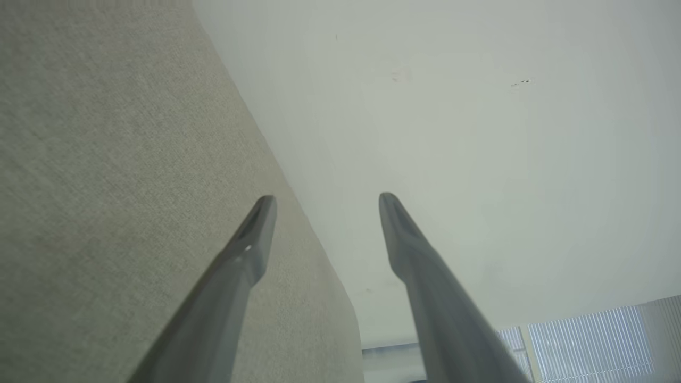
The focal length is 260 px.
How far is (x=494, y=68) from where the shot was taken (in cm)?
53.9

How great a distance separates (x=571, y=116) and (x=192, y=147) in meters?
0.796

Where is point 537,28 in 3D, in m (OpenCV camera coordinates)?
(0.392, -0.308, 0.494)

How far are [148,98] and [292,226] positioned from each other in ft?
0.864

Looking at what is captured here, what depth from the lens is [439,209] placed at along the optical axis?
0.762m

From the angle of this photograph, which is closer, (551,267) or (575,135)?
(575,135)

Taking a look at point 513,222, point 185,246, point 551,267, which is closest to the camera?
point 185,246

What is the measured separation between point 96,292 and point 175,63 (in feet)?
0.679

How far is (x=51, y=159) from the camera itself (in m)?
0.127

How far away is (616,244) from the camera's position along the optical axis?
33.69 inches

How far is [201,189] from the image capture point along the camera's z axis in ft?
0.757

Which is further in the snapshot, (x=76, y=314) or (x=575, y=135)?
(x=575, y=135)

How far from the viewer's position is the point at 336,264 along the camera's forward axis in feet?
2.885

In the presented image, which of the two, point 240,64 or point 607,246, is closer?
point 240,64

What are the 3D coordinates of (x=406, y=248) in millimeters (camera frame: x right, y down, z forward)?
(20, 19, 79)

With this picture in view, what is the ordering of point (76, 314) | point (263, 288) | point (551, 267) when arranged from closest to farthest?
1. point (76, 314)
2. point (263, 288)
3. point (551, 267)

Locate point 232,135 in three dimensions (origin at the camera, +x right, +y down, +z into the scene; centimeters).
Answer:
(-12.7, -5.8, 30.9)

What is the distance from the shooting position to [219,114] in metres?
0.298

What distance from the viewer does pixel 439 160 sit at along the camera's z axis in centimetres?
66.5

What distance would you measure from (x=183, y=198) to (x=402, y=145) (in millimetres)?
521

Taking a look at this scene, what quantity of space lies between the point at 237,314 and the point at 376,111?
0.559 metres

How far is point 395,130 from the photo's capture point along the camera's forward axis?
1.998 ft

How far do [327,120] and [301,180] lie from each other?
6.92 inches
